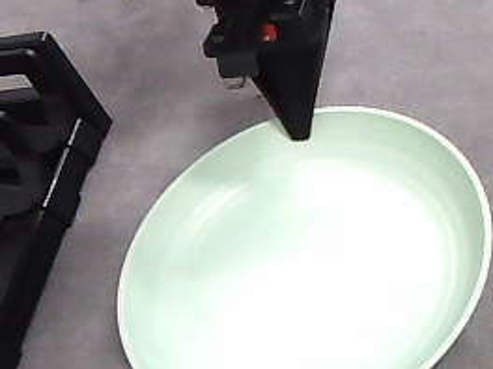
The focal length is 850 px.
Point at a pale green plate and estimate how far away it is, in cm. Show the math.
Location: (303, 278)
Edge pixels: (128, 360), (481, 184)
Size in pixels = √((481 - 128)² + (360 - 184)²) = 394 px
True size ≈ 20.1 cm
Depth = focal length × true size / size in pixels = 850 × 20.1 / 394 = 43.4 cm
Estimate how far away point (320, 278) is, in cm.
44.7
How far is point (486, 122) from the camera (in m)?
0.468
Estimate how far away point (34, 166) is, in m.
0.519
